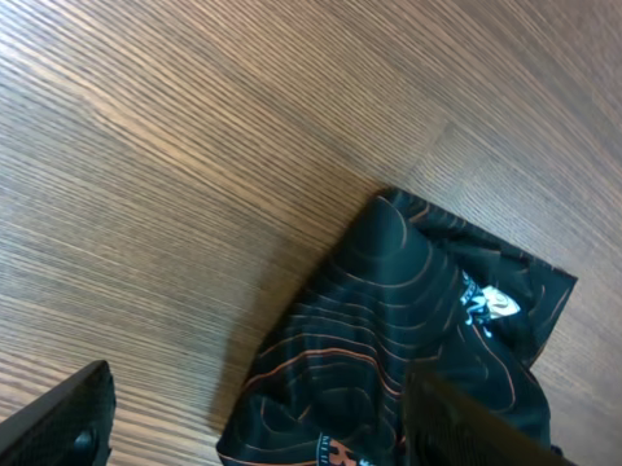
Q: Should you shift left or right to be lined up with the fabric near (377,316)? Reply in plain English.
A: Right!
Q: how far is the fabric in front of gripper along the direction its pointing
Reply in plain English.
A: Looks like 11.4 centimetres.
